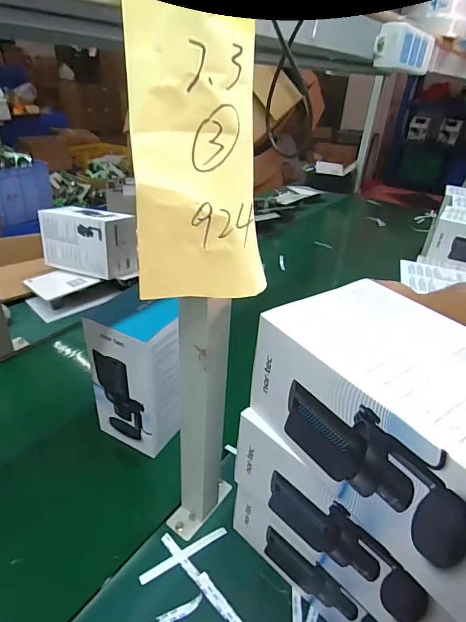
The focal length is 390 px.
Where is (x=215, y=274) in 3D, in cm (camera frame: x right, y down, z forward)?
(-1.4, -2.9, 30.9)

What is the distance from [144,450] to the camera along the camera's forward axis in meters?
0.619

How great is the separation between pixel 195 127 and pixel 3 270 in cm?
114.9

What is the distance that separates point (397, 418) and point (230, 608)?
35.7cm

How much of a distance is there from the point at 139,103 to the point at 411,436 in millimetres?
265

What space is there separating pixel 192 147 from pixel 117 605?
0.491m

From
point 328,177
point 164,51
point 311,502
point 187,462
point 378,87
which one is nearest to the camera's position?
point 164,51

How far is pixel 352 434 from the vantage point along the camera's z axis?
0.934ft

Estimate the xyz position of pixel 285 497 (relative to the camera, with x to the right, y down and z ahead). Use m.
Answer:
(0.053, 0.187, 0.389)

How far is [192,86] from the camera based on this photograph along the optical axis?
0.790 feet

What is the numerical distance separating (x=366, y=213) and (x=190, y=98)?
7.562ft

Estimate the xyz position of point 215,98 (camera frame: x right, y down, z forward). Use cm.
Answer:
(-1.1, -13.6, 24.8)

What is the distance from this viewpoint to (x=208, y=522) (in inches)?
20.76

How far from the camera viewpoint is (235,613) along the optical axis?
1.453ft

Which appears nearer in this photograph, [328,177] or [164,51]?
[164,51]

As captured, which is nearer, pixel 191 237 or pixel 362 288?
pixel 191 237

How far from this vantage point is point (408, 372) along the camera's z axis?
0.283 meters

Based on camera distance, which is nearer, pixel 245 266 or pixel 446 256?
pixel 245 266

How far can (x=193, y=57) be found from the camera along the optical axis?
0.767ft

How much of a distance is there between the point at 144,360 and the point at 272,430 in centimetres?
22.5

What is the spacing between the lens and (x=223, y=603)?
45.0cm

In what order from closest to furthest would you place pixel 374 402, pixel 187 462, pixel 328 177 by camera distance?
pixel 374 402 < pixel 187 462 < pixel 328 177

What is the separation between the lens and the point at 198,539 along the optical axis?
0.509 m
